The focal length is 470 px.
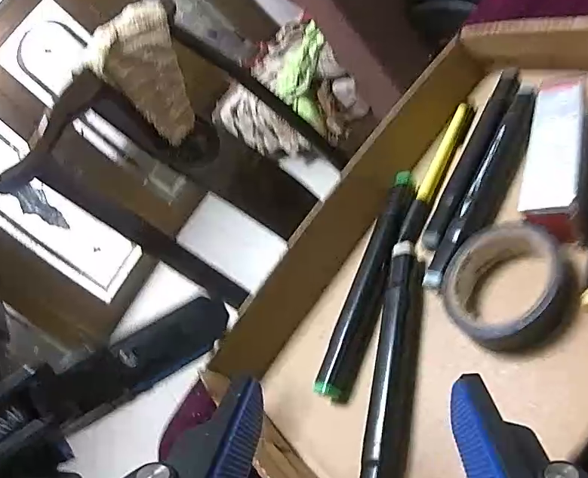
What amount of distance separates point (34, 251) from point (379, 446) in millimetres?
2950

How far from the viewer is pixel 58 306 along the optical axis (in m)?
2.73

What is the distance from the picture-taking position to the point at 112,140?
2.75 metres

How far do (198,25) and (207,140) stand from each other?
105.40 inches

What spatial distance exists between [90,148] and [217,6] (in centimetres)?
130.0

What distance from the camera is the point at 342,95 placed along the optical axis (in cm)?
155.5

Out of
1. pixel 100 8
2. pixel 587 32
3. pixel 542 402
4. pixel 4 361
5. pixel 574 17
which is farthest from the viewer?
pixel 100 8

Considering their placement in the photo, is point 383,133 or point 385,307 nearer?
point 385,307

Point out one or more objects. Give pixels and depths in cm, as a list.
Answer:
- tape roll [509,286]: 19.7 cm
- tray [551,403]: 15.1 cm
- long marker [389,388]: 20.0 cm

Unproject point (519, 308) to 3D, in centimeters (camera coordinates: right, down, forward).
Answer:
(10.0, 3.1, 18.7)

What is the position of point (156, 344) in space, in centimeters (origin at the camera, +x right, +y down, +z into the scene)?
(-4.6, 3.4, 14.5)

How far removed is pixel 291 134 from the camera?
2049 mm

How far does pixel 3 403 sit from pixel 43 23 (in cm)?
310.2

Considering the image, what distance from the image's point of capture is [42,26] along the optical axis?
2411 mm

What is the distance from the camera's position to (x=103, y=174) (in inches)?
109.04

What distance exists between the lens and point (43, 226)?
2.61 metres

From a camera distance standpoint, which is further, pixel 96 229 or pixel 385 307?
pixel 96 229

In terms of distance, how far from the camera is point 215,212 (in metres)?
2.75
